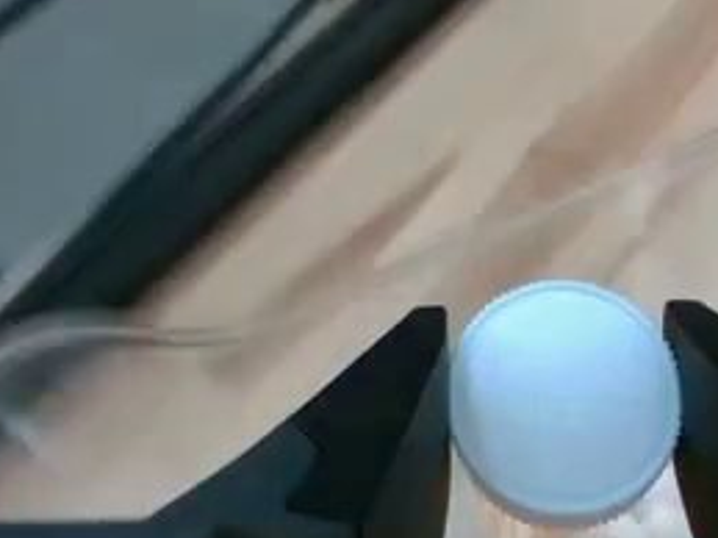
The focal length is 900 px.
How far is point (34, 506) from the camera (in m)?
0.25
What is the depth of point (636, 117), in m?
0.30
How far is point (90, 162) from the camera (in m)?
1.42
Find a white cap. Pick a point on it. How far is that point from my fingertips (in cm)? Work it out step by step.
Where the fingertips would meet: pixel (554, 347), depth ≈ 11.0 cm
White cap: pixel (564, 395), depth ≈ 10.0 cm
Forward = object depth - fingertip depth = 10.0 - 11.0 = -1.0 cm
Right of the fingertips ≈ 0.0 cm
Down from the fingertips ≈ 0.4 cm
Straight-line distance = sqrt(forward^2 + right^2 + down^2) = sqrt((-1.0)^2 + 0.0^2 + 0.4^2) = 1.1 cm
